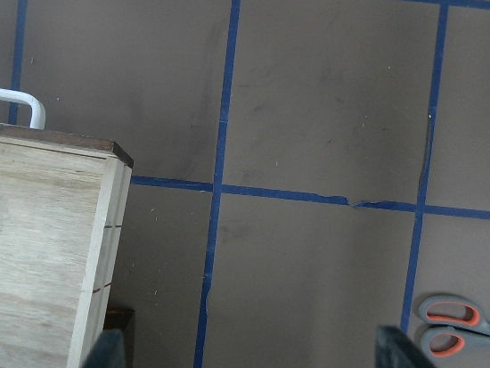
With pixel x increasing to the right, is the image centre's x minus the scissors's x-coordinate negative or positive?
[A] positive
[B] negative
[B] negative
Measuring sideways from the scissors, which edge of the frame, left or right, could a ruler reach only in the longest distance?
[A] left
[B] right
[A] left
